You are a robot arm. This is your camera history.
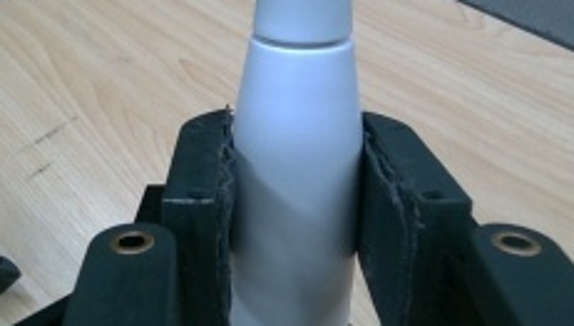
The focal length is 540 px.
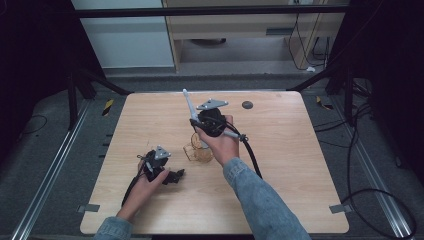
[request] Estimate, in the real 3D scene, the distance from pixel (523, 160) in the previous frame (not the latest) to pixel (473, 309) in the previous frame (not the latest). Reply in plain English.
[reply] About 10.7 inches apart.
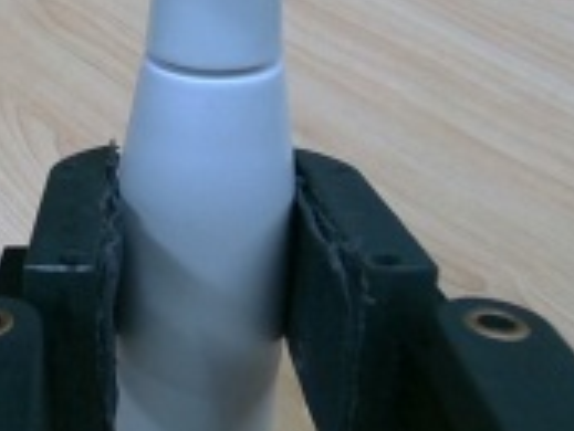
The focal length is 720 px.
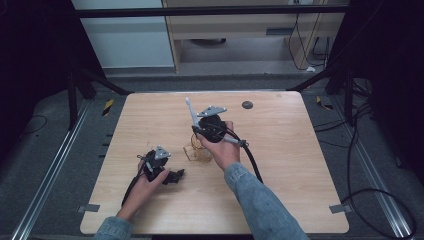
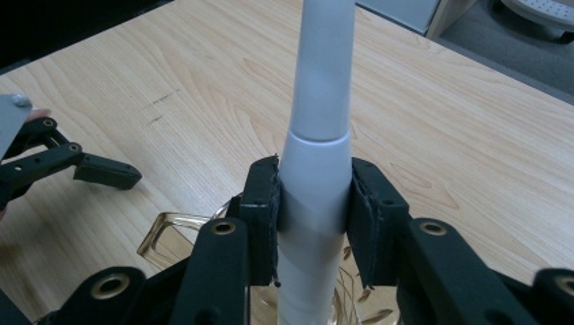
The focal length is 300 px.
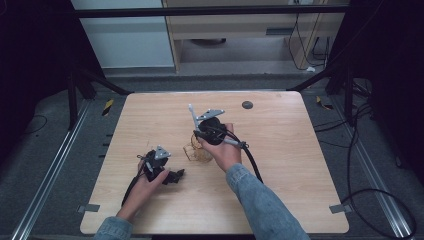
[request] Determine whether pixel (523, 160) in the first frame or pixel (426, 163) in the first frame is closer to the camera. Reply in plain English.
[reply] Should be pixel (426, 163) in the first frame.
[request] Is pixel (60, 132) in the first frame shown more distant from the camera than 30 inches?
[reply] no
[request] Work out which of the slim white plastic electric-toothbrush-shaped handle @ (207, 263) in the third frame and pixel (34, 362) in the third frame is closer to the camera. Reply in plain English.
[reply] Pixel (34, 362) in the third frame, by the look of it.
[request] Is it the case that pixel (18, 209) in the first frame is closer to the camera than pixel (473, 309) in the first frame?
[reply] no
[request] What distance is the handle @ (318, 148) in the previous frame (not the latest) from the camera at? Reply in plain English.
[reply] Estimated at 3.2 inches.
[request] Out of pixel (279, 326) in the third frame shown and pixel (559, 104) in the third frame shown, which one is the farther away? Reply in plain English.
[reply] Pixel (559, 104) in the third frame shown is the more distant one.
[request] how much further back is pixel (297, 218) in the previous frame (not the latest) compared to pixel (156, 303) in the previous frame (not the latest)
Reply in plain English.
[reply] That's about 1.2 inches.
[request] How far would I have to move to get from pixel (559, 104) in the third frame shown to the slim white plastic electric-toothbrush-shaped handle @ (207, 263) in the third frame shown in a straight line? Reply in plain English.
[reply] Approximately 10.8 inches.
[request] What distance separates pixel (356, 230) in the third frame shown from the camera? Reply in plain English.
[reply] I'd estimate 3.3 inches.
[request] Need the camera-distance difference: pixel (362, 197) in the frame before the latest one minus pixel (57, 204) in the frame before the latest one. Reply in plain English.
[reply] Approximately -5.6 inches.
